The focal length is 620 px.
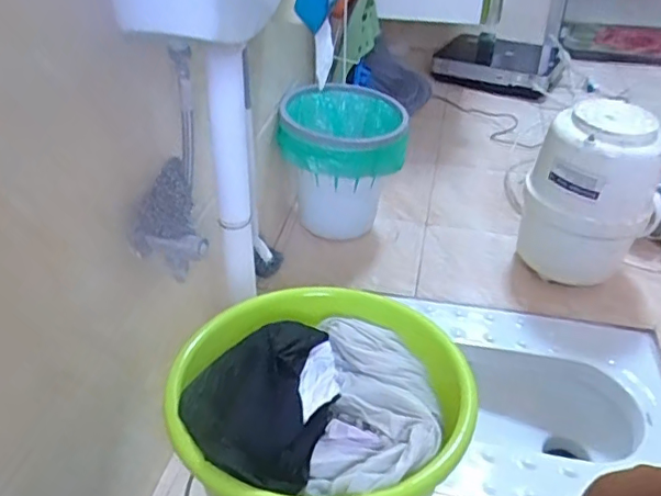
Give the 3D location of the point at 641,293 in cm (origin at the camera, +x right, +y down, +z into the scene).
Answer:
(62.7, 9.2, 124.5)

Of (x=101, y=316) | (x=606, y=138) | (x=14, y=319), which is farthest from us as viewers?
(x=606, y=138)

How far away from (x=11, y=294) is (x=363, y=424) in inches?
14.39

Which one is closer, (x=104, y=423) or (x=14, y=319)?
(x=14, y=319)

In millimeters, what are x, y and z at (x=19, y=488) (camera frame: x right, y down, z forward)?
(-298, 231, 592)

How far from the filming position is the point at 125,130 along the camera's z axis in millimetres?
691

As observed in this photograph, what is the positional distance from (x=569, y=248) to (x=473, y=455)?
0.47 meters

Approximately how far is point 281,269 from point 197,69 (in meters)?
0.52

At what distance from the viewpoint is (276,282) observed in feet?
3.98

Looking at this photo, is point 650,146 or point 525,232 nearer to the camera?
point 650,146

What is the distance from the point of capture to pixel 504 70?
2.07 meters

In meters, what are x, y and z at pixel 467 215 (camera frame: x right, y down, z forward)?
(0.317, -0.075, 1.432)

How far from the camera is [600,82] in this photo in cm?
215.3

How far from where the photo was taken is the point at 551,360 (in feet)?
3.66

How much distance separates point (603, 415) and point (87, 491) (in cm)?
84.5

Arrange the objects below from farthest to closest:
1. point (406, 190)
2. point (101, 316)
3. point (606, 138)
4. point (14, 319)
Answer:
1. point (406, 190)
2. point (606, 138)
3. point (101, 316)
4. point (14, 319)

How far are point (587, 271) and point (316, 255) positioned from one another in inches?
21.88

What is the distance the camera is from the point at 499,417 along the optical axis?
1.14m

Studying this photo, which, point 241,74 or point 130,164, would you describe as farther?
point 241,74

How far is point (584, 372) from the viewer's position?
1.10m

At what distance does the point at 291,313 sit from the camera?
2.548ft

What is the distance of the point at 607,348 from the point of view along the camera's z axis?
1134 mm

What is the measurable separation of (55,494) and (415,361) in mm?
419
